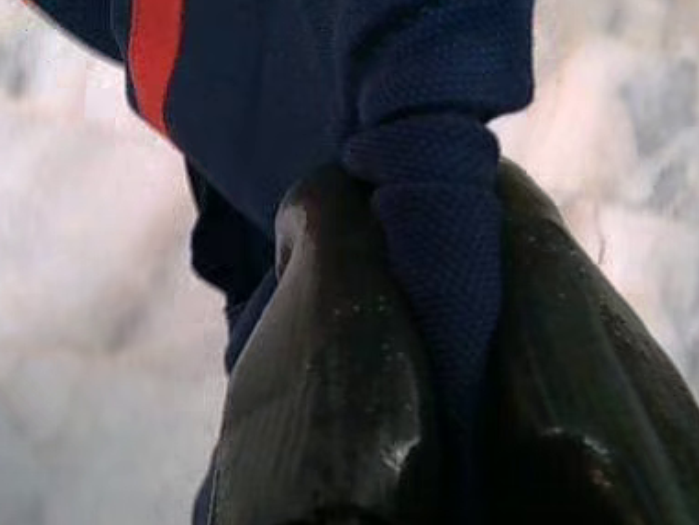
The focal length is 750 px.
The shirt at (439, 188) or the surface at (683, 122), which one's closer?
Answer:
The shirt at (439, 188)
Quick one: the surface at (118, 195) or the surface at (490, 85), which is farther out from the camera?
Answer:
The surface at (118, 195)
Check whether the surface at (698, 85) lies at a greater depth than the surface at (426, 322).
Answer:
Yes
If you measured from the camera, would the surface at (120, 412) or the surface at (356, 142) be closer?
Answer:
The surface at (356, 142)
